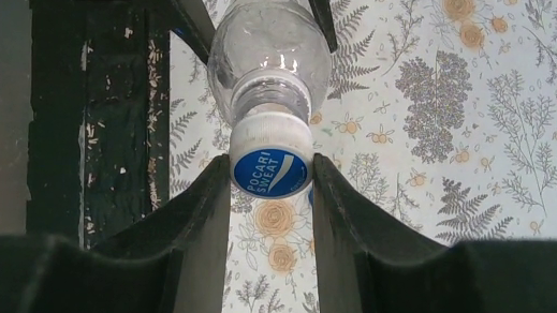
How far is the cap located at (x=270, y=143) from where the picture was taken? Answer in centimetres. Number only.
13.6
